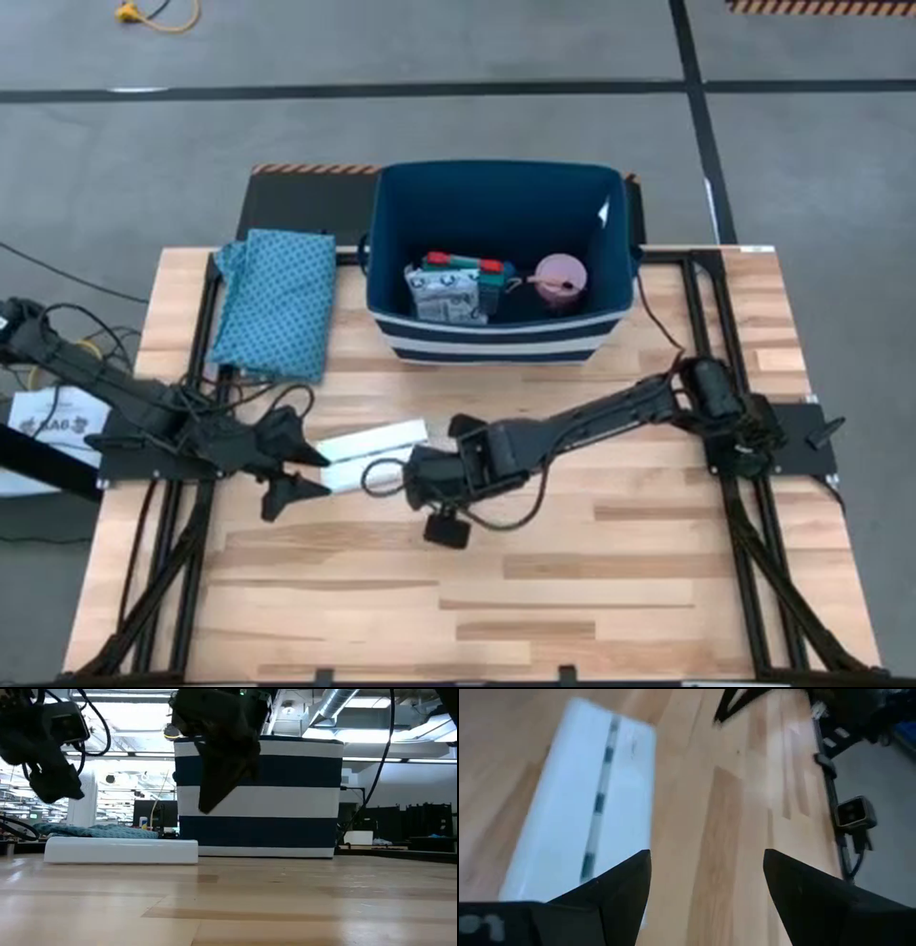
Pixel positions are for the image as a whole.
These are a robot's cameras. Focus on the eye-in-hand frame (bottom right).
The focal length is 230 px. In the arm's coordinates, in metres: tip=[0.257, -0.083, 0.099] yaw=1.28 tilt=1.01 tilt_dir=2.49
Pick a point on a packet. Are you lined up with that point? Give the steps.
Packet: at (580, 825)
Where the gripper would land if lowered straight down: (635, 905)
Error right in the picture ≈ -0.058 m
Error up in the picture ≈ 0.042 m
Picture right, in the arm's axes = (cos(yaw), sin(yaw)) = (cos(1.28), sin(1.28)) = (0.287, 0.958)
Picture up, in the arm's axes = (-sin(yaw), cos(yaw)) = (-0.958, 0.287)
Move = error right * picture right + error up * picture up = -0.058 * (0.287, 0.958) + 0.042 * (-0.958, 0.287) = (-0.057, -0.044) m
Goal = tip + move = (0.257, -0.083) + (-0.057, -0.044) = (0.200, -0.127) m
Length of the move = sqrt((-0.057)^2 + (-0.044)^2) = 0.072 m
Lined up (within 0.02 m)? 0.072 >= 0.02, so no
